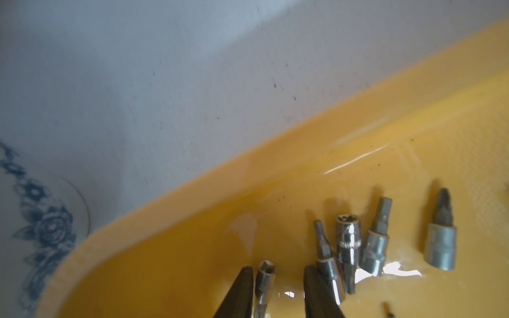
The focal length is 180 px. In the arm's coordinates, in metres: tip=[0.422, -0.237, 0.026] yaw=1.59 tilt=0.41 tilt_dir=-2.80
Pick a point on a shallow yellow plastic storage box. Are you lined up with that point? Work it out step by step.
Shallow yellow plastic storage box: pixel (417, 136)
Spot straight below the gripper: (263, 265)
Offset right in the picture ≈ 0.073 m
Offset up in the picture ≈ 0.064 m
Picture right, in the arm's axes = (cos(yaw), sin(yaw)) = (cos(1.59), sin(1.59)) = (-0.019, 1.000)
Picture up, in the arm's axes = (-sin(yaw), cos(yaw)) = (-1.000, -0.019)
Move = offset right * picture right + offset up * picture up = 0.073 * (-0.019, 1.000) + 0.064 * (-1.000, -0.019) = (-0.065, 0.072) m
Goal = tip + move = (0.422, -0.237) + (-0.065, 0.072) = (0.357, -0.165) m
Distance to move = sqrt((-0.065)^2 + 0.072^2) = 0.097 m
Lined up (within 0.02 m)? 0.097 >= 0.02, so no
